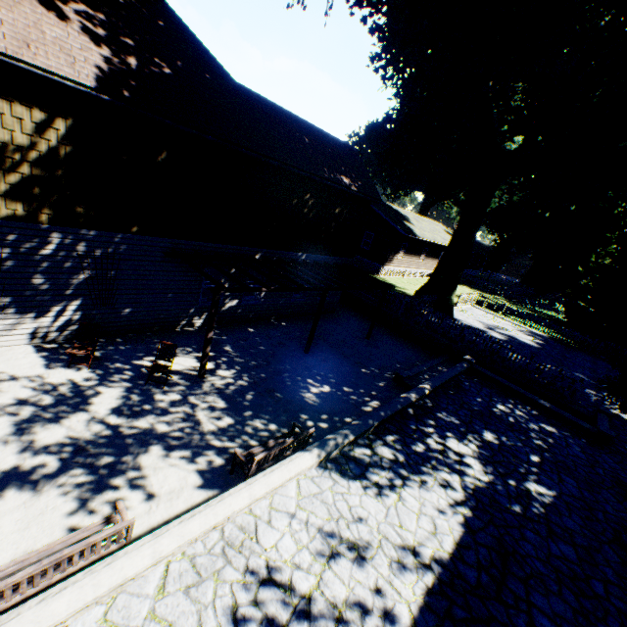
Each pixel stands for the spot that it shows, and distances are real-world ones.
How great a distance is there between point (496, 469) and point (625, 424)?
10161mm

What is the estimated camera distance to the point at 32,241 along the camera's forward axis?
8.08m

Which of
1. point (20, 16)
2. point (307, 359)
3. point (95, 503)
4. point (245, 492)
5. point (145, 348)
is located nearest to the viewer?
point (245, 492)

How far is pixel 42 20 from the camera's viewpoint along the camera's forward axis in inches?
288

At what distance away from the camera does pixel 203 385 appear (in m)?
9.52

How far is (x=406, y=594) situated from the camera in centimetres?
480

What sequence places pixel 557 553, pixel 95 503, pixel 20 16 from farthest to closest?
pixel 20 16 → pixel 557 553 → pixel 95 503

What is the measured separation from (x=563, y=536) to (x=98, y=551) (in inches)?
350

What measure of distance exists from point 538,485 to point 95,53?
15805 millimetres

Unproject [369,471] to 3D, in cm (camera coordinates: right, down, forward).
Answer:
(124, 347, 688)

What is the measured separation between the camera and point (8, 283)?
26.6 ft

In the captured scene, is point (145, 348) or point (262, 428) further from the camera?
point (145, 348)

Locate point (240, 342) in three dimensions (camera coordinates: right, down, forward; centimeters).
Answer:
(-294, 116, 1262)

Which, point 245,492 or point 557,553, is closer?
point 245,492

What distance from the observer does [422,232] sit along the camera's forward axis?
3200 centimetres

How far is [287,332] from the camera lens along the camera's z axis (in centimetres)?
1477

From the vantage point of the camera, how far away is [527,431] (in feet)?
34.4

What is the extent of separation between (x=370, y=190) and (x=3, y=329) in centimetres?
1581

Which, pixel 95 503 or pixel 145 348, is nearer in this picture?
pixel 95 503

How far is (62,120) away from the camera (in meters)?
7.50

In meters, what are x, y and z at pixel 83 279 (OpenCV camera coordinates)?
(-6.77, -1.00, 9.24)

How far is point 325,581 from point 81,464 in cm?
514

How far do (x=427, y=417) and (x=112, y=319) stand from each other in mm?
10542
